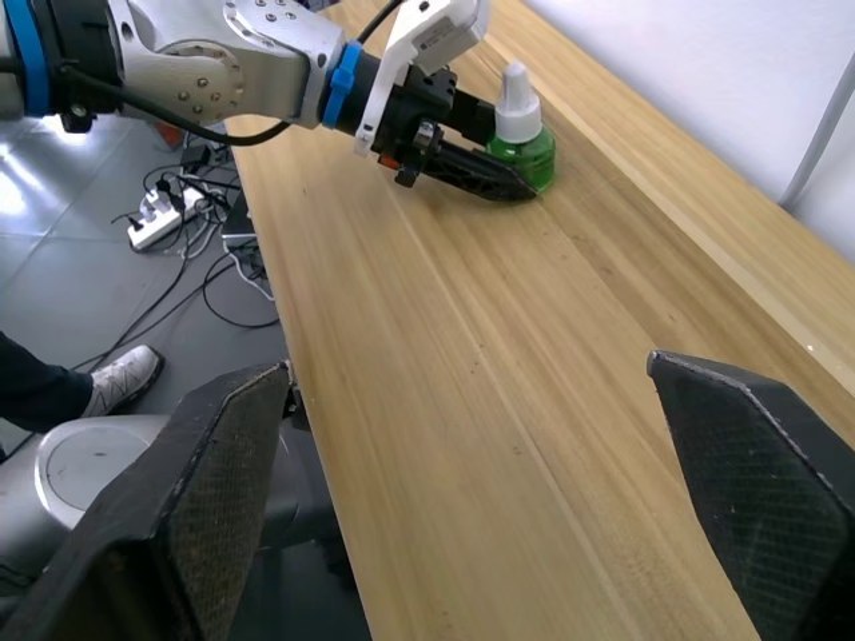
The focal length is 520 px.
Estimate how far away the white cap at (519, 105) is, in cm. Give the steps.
Real size ~ 5.0 cm
Endpoints: (519, 62), (519, 143)
Size in the image = 143 - 62 = 81 px
Distance = focal length * real size / size in the image = 520 * 5.0 / 81 = 32.1 cm
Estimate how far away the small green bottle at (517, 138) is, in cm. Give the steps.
Real size ~ 7.4 cm
Endpoints: (501, 94), (538, 193)
Size in the image = sqrt((538 - 501)**2 + (193 - 94)**2) = 106 px
Distance = focal length * real size / size in the image = 520 * 7.4 / 106 = 36.3 cm
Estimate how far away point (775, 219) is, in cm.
32.0
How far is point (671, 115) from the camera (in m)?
0.402
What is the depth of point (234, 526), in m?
0.074
